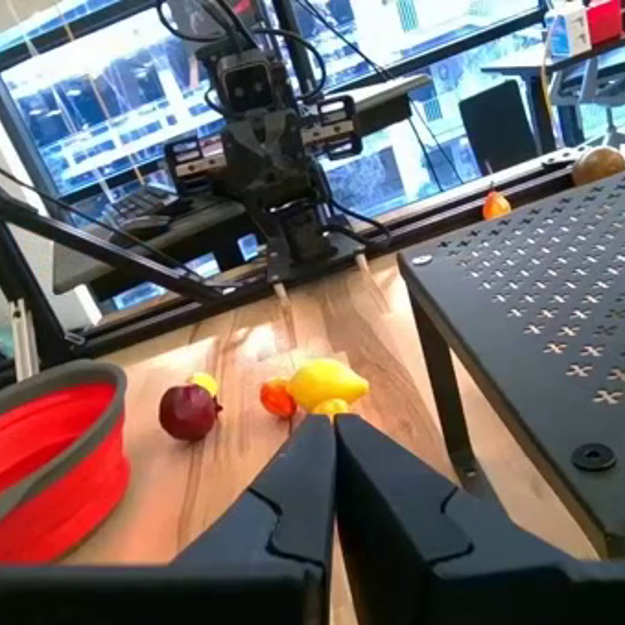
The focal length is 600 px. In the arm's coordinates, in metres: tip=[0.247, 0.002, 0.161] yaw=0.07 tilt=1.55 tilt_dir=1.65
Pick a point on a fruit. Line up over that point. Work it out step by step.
Fruit: at (190, 408)
Spot straight below the gripper: (409, 596)
Error right in the picture ≈ -0.148 m
Error up in the picture ≈ 0.331 m
Picture right, in the arm's axes = (cos(yaw), sin(yaw)) = (cos(0.07), sin(0.07)) = (0.998, 0.070)
Picture up, in the arm's axes = (-sin(yaw), cos(yaw)) = (-0.070, 0.998)
Move = error right × picture right + error up × picture up = -0.148 × (0.998, 0.070) + 0.331 × (-0.070, 0.998) = (-0.171, 0.320) m
New position = tip + move = (0.247, 0.002) + (-0.171, 0.320) = (0.076, 0.322) m
Distance to move = √((-0.171)² + 0.320²) = 0.363 m
Lined up before moving (within 0.02 m)? 0.363 ≥ 0.02, so no
